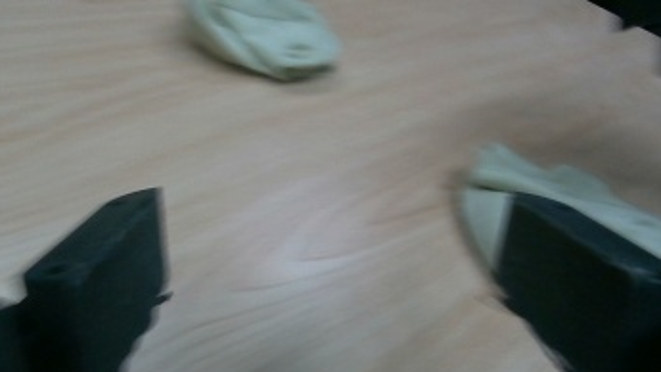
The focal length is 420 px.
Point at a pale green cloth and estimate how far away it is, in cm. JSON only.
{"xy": [261, 29], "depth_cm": 25.7}
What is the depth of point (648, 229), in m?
0.202
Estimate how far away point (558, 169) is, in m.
0.225
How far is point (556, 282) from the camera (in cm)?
7.5
